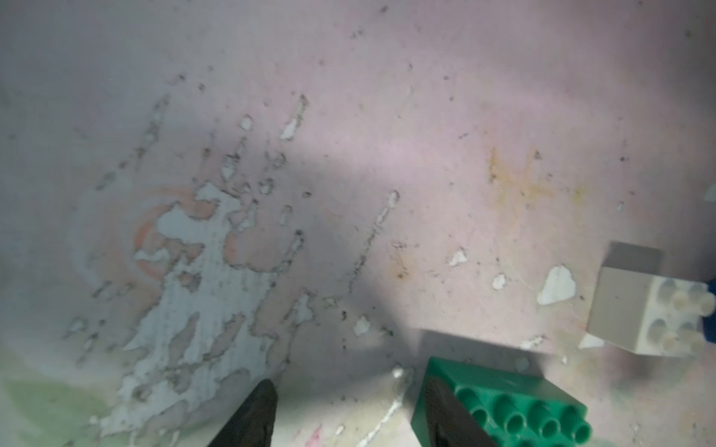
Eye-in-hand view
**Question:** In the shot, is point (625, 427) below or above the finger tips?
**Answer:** below

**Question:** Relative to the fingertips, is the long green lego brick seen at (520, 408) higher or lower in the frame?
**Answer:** lower

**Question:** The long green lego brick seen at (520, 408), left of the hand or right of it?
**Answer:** right

